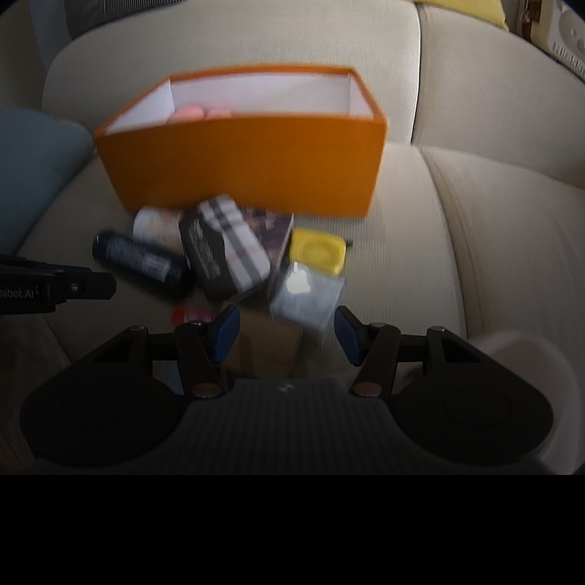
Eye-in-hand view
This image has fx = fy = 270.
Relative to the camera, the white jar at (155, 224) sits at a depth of 262 mm.
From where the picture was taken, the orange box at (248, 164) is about 232 mm away.
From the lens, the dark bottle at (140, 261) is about 238 mm away.
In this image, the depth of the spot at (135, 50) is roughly 350 mm.
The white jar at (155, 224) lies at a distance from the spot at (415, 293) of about 275 mm.
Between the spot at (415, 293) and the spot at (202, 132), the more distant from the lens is the spot at (415, 293).
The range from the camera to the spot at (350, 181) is 252 mm.
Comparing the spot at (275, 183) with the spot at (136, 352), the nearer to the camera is the spot at (136, 352).
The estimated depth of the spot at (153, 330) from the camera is 222 mm.
